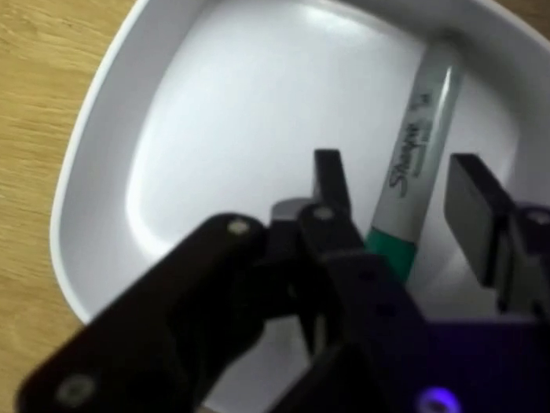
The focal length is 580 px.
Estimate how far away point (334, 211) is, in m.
0.129
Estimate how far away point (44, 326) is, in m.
0.281
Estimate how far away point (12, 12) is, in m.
0.268
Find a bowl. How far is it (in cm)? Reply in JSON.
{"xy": [244, 96], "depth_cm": 26.1}
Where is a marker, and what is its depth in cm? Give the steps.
Position in the image: (414, 153)
Edge pixels: (393, 154), (438, 167)
Size in pixels = sqrt((438 - 393)**2 + (167 - 154)**2) = 47 px
Physical size ~ 1.9 cm
Distance = focal length * physical size / size in pixels = 580 * 1.9 / 47 = 23.4 cm
